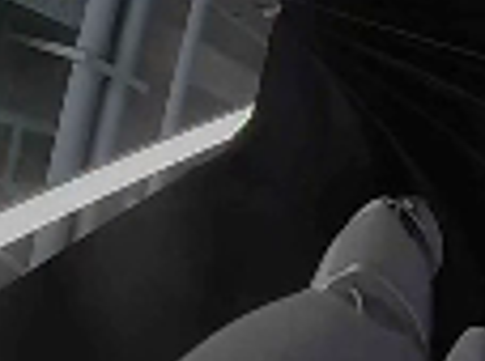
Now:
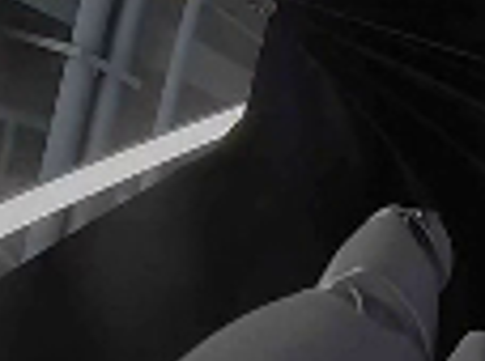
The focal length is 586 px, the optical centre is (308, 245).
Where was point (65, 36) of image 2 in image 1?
[70, 40]
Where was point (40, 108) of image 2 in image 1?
[46, 113]
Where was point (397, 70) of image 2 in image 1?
[405, 70]
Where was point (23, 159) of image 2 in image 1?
[30, 164]
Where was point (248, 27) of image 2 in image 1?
[254, 30]
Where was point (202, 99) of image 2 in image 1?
[208, 102]
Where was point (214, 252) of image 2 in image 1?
[223, 256]
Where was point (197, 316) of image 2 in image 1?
[207, 321]
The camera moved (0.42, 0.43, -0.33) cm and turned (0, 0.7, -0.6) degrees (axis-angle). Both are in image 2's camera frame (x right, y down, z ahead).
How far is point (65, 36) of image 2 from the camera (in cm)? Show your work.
In image 1: (70, 40)
Lens distortion: too large to triangulate
Depth by eye ≈ 234.4 cm
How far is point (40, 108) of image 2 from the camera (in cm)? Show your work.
In image 1: (46, 113)
Lens distortion: too large to triangulate
Depth by eye ≈ 236.1 cm
